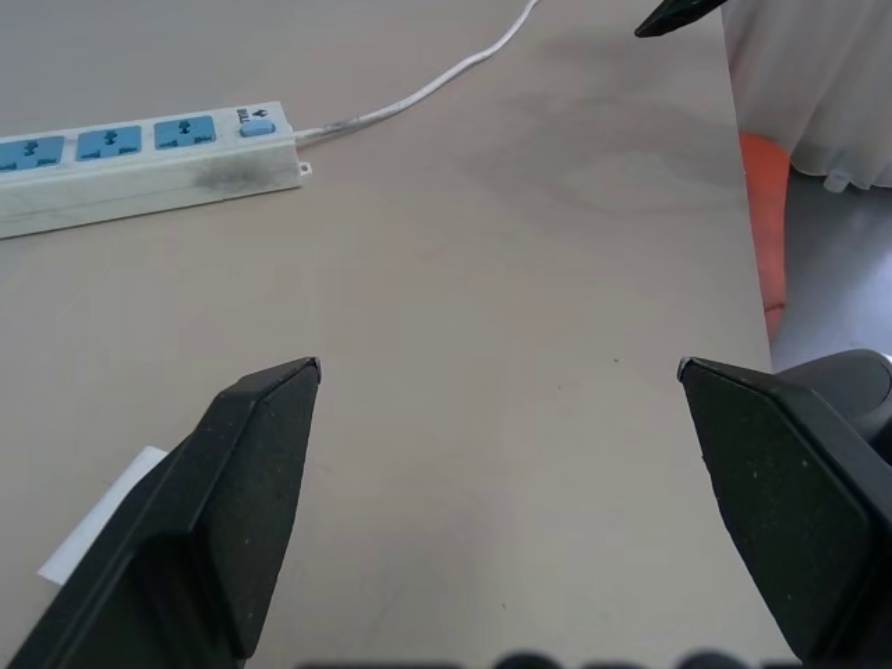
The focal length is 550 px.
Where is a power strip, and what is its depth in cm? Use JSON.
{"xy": [116, 170], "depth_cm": 29.6}
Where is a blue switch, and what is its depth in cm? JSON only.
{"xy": [258, 126], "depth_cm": 32.1}
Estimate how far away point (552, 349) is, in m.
0.26
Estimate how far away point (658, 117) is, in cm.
41.5
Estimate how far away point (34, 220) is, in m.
0.30
